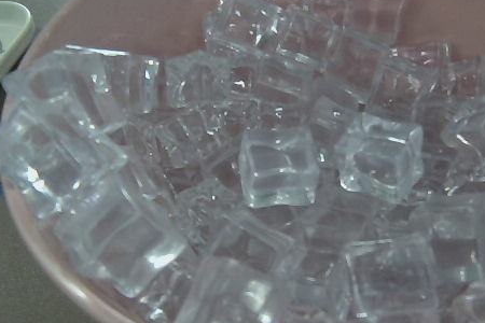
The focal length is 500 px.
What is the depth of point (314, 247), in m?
0.157
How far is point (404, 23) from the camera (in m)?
0.226
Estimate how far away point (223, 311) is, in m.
0.127
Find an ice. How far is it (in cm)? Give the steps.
Position in the image: (378, 150)
Opposite edges: (334, 147), (421, 167)
Size in pixels = √((421 − 334)² + (167 − 147)²) = 89 px
True size ≈ 3.1 cm
Distance = focal length × true size / size in pixels = 500 × 3.1 / 89 = 17.4 cm
